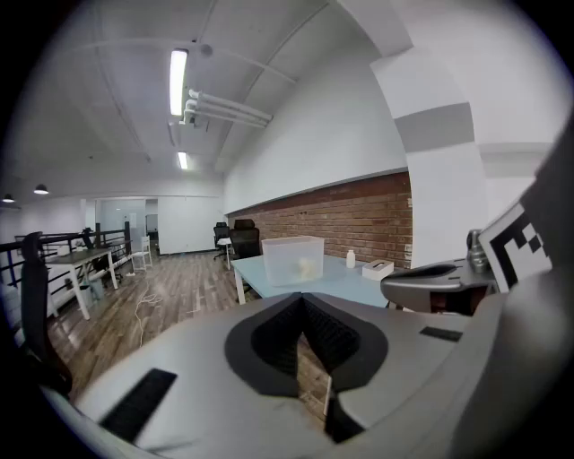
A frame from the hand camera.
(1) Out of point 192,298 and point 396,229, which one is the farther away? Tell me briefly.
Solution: In this photo, of point 192,298 and point 396,229, the more distant one is point 192,298.
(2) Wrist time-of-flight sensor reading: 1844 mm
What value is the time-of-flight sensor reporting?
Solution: The time-of-flight sensor is reporting 1844 mm.
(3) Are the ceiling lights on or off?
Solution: They are on.
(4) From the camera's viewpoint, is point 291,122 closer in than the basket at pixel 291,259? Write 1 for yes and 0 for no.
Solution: 0
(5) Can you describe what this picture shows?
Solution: A robot gripper is in the foreground of a large room with a wooden floor, tables, office chairs and a partly brick wall.
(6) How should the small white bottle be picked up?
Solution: Grip it gently around the middle of its body and lift it straight up so it doesn't tip.
